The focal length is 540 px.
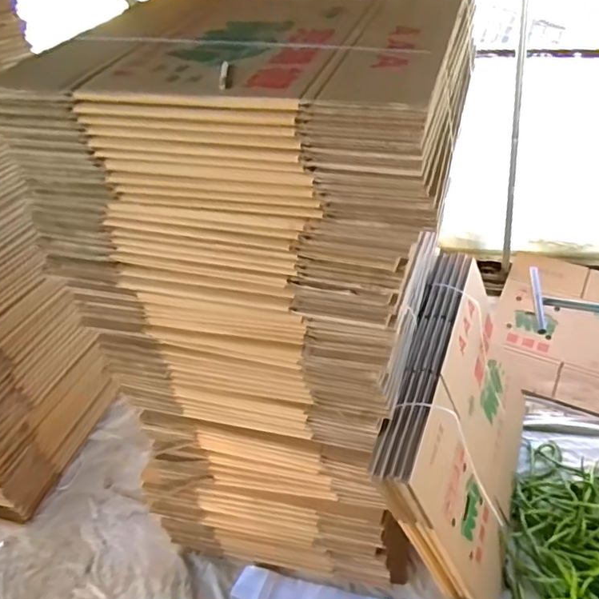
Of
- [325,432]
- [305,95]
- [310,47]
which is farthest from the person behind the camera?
[325,432]

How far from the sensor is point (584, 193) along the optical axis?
6.106 feet

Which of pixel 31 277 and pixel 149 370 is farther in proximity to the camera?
pixel 31 277

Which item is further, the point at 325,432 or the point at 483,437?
the point at 483,437

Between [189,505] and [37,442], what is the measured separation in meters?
0.517

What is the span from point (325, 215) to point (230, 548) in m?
1.009

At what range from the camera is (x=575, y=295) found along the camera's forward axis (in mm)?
1892

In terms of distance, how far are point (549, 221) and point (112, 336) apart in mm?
1574

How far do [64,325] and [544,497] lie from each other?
1.442m

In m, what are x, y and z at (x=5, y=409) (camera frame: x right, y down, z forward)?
(-0.731, 0.281, 1.438)

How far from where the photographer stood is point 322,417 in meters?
1.077

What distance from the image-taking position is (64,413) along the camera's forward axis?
1644 millimetres

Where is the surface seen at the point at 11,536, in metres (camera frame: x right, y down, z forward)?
(-0.739, 0.617, 1.464)

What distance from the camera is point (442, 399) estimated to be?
1159mm

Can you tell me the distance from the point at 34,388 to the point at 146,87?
103.8 centimetres

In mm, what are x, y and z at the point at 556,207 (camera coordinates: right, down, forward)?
(928, -331, 1899)

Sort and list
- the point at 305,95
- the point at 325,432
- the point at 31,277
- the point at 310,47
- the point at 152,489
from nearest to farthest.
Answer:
1. the point at 305,95
2. the point at 310,47
3. the point at 325,432
4. the point at 152,489
5. the point at 31,277

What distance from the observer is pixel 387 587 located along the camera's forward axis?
1310mm

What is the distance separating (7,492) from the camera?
4.802 ft

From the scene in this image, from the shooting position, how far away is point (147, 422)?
49.66 inches

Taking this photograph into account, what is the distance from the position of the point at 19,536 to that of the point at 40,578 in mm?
143

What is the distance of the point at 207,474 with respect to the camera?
130.2 centimetres
